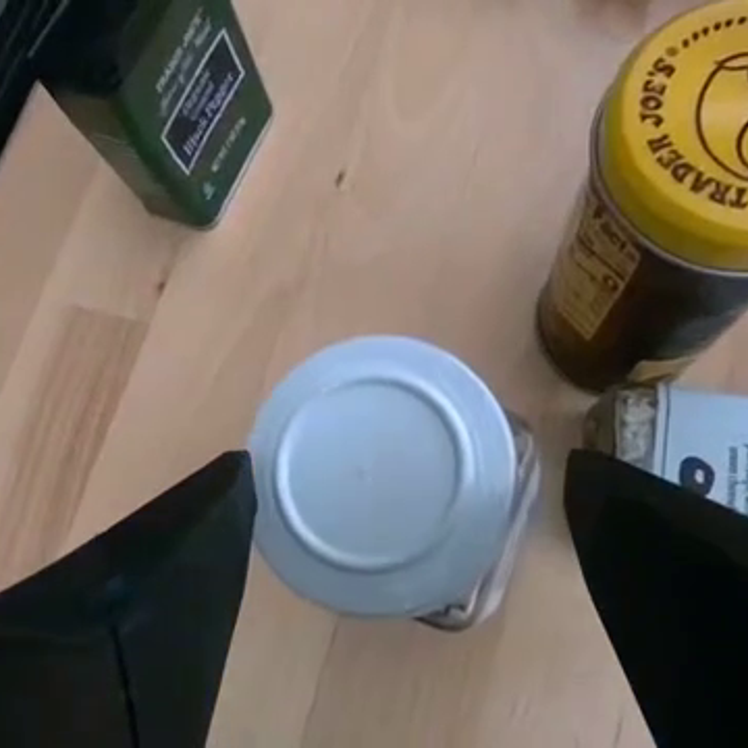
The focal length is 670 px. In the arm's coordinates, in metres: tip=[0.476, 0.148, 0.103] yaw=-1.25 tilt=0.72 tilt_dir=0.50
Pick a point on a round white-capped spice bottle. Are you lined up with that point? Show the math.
Round white-capped spice bottle: at (391, 449)
Spot straight below the gripper: (404, 481)
Error right in the image ≈ -0.002 m
Error up in the image ≈ 0.005 m
Image right, in the arm's axes = (cos(yaw), sin(yaw)) = (cos(-1.25), sin(-1.25)) = (0.315, -0.949)
Image up, in the arm's axes = (-sin(yaw), cos(yaw)) = (0.949, 0.315)
Move = error right · image right + error up · image up = -0.002 · (0.315, -0.949) + 0.005 · (0.949, 0.315) = (0.004, 0.003) m
New position = tip + move = (0.476, 0.148) + (0.004, 0.003) = (0.480, 0.151) m
Length of the move = √(0.004² + 0.003²) = 0.005 m
Lined up (within 0.02 m)? 0.005 < 0.02, so yes
